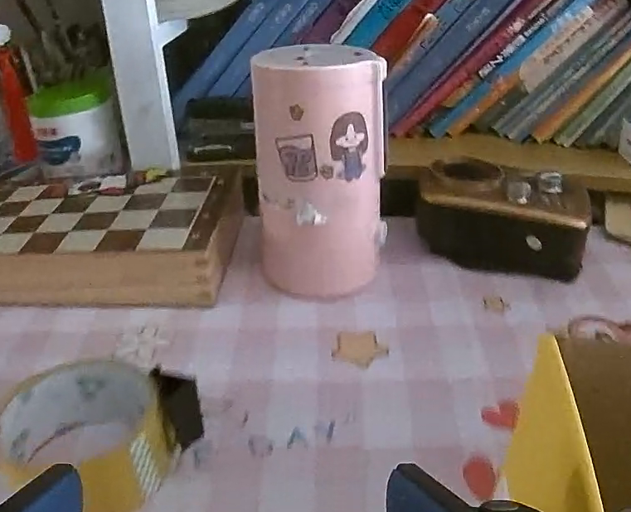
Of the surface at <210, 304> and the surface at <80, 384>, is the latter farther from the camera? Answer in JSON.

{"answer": false}

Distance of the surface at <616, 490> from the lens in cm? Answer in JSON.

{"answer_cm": 23.9}

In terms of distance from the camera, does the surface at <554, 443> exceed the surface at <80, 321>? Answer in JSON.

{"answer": false}

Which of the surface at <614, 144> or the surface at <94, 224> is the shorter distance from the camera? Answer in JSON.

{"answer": "surface at <94, 224>"}

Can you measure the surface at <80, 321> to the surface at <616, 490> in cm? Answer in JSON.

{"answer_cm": 35.5}

